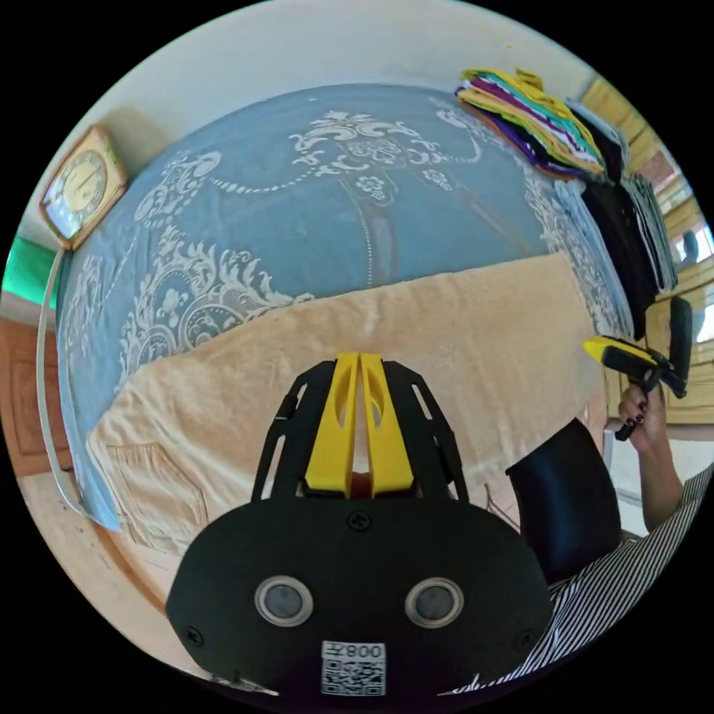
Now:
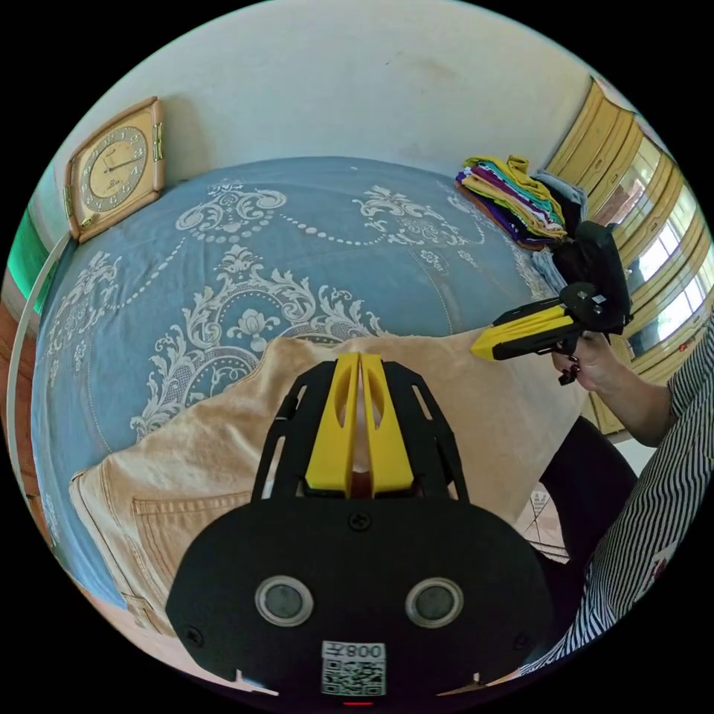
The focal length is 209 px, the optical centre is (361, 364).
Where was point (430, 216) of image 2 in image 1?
[397, 133]
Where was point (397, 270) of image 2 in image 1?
[313, 210]
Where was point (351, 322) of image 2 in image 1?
[242, 287]
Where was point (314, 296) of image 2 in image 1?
[216, 264]
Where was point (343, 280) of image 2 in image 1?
[246, 239]
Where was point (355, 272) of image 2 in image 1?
[261, 225]
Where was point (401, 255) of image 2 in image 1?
[328, 189]
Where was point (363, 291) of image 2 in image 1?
[263, 247]
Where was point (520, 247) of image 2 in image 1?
[540, 172]
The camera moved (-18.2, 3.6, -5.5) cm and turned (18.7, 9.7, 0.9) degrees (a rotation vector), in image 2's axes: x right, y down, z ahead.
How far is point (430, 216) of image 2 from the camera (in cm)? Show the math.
Match in image 1: (397, 133)
Lens distortion: too large to triangulate
Estimated depth ≈ 47.8 cm
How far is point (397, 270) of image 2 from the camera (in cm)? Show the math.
Match in image 1: (313, 210)
Lens distortion: too large to triangulate
Estimated depth ≈ 34.5 cm
